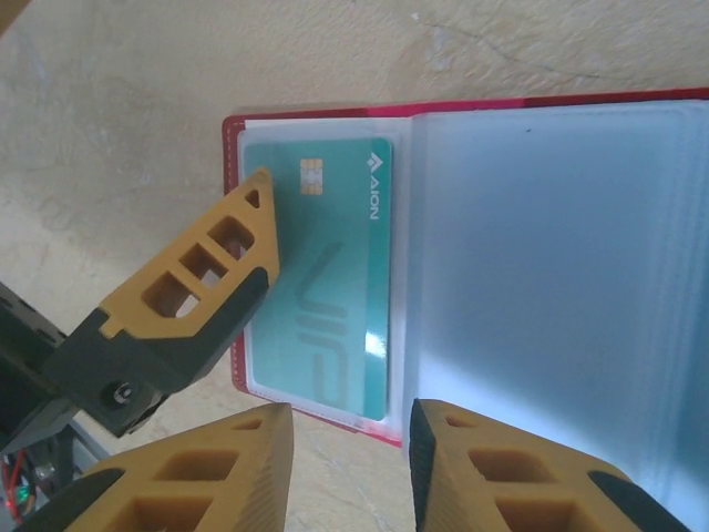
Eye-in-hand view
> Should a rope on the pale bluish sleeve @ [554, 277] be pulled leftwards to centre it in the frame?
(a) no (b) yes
b
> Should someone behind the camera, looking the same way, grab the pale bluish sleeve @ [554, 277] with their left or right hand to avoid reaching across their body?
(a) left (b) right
b
